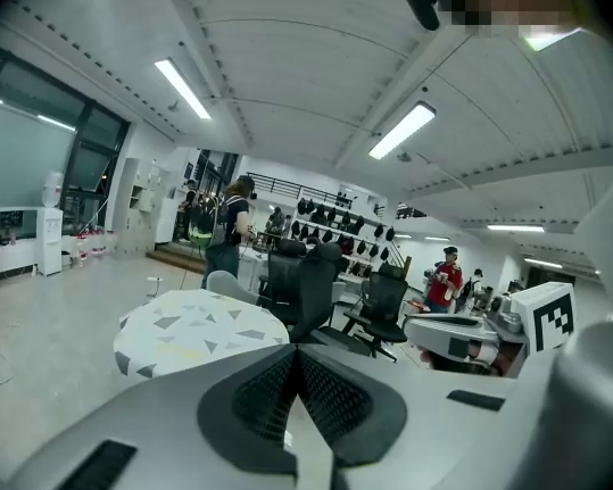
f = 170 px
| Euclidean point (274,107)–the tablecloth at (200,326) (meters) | 2.9 |
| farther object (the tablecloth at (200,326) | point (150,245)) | point (150,245) |
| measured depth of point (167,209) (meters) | 3.2 |
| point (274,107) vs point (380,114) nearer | point (380,114) |
